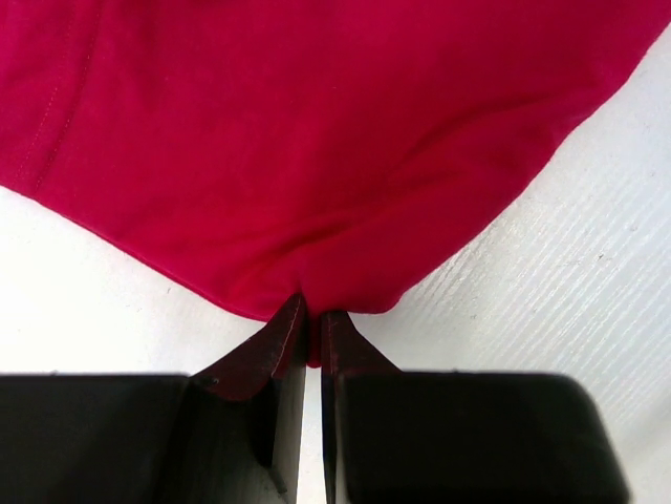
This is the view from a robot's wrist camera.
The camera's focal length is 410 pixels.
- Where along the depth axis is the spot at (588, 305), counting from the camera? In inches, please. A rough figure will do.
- 7 inches
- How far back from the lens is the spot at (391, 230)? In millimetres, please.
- 149 millimetres
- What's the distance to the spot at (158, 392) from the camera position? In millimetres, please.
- 37 millimetres
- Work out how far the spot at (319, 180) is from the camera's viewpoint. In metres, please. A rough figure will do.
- 0.15 metres
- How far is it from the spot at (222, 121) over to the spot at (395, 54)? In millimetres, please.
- 66 millimetres
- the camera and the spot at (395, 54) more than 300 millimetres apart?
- no
